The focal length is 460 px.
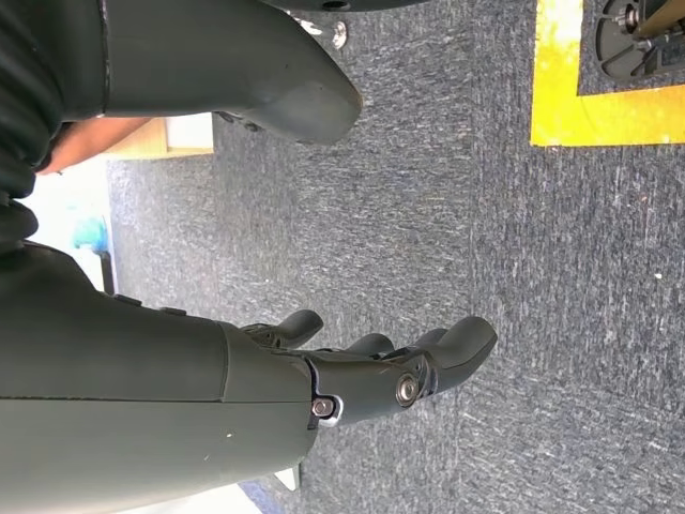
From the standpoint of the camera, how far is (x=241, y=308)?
4.113ft

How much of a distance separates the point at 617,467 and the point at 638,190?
31.3 cm

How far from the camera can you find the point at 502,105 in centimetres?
56.6

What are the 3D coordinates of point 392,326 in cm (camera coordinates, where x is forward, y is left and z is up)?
(78.1, -8.5, -11.7)

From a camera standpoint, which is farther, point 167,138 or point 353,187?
point 167,138

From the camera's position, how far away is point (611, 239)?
482mm

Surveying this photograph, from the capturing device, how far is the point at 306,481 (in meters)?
1.084

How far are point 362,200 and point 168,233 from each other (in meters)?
1.082

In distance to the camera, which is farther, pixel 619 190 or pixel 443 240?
pixel 443 240

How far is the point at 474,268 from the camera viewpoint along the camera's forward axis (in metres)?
0.632

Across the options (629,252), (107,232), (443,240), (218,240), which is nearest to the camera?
(629,252)

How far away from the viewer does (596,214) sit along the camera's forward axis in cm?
49.2

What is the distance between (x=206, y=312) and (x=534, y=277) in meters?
1.138

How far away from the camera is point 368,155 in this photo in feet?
2.544

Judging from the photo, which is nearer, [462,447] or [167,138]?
[462,447]

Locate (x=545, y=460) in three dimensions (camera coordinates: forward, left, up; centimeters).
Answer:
(57.8, -26.3, -26.4)

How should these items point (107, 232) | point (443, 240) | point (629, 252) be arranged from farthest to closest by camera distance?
1. point (107, 232)
2. point (443, 240)
3. point (629, 252)

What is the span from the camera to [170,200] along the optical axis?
1606 millimetres

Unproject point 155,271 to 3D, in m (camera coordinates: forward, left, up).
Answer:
(1.853, 0.737, -0.057)

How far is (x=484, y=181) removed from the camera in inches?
23.70

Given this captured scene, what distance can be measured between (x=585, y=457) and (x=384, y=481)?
1.374 feet

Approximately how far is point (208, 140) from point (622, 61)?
1071 millimetres

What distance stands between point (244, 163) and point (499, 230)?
2.381ft
